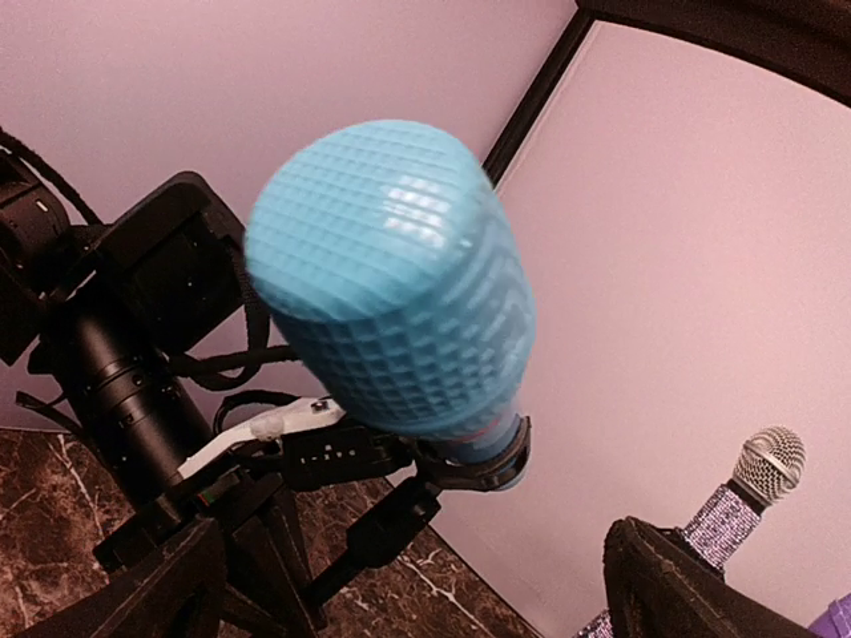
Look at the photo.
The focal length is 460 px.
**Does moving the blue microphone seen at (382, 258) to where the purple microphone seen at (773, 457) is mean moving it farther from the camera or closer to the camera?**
farther

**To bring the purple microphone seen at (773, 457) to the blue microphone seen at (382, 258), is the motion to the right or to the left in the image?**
left

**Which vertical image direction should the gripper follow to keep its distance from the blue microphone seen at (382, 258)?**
down

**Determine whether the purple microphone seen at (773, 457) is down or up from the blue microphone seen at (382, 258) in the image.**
down

